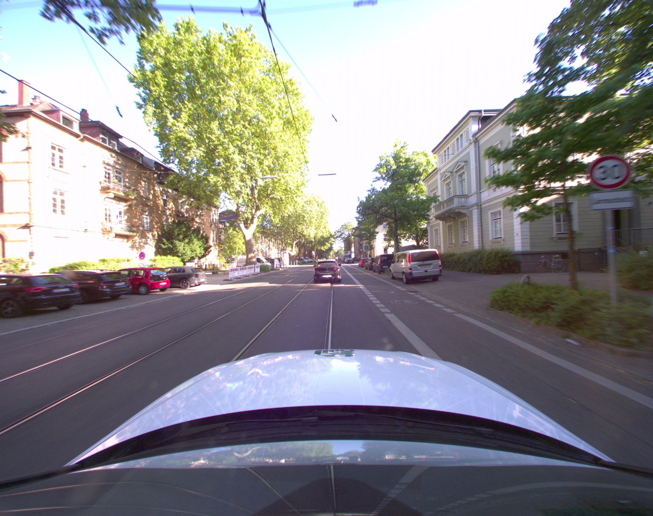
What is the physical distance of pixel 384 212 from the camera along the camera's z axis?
19139 mm

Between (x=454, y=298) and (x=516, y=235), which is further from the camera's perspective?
(x=516, y=235)

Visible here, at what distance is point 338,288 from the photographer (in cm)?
1207

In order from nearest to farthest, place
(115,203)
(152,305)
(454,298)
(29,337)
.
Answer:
1. (29,337)
2. (454,298)
3. (152,305)
4. (115,203)

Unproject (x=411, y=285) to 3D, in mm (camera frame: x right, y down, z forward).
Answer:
(4255, 1535, 12949)

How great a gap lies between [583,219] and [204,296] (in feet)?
68.4

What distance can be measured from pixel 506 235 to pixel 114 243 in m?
34.3

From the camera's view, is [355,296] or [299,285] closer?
[355,296]

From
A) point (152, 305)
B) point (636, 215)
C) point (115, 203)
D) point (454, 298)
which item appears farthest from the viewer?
point (115, 203)

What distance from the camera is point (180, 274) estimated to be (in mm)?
16199

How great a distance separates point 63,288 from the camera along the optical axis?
8931mm

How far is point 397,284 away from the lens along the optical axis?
46.1 feet

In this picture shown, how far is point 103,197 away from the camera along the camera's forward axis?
76.9 ft

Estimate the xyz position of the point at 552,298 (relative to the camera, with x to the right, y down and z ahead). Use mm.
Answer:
(4904, 922, 5403)

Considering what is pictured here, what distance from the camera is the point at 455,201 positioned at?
18974 millimetres

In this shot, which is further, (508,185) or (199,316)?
(199,316)

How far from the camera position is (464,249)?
65.4 ft

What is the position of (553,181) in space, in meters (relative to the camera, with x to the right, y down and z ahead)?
(4.86, -1.62, 5.35)

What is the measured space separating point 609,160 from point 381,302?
6.00 meters

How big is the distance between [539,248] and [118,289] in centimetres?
2207

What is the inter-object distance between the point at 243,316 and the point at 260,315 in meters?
0.49

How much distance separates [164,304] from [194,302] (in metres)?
1.22

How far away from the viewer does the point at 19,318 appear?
26.3 feet
